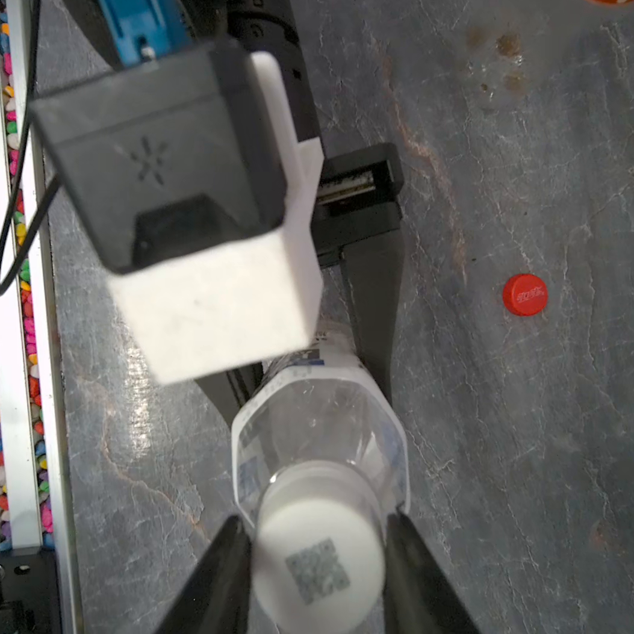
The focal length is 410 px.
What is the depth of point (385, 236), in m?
0.13
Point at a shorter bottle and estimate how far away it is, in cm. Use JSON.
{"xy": [328, 556], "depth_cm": 8.7}
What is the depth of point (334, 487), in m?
0.09
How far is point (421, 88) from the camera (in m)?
0.30
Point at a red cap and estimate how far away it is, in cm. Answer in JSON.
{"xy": [524, 292], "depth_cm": 29.6}
